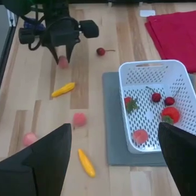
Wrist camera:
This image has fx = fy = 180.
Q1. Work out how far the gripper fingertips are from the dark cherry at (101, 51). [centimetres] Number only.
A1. 42.0

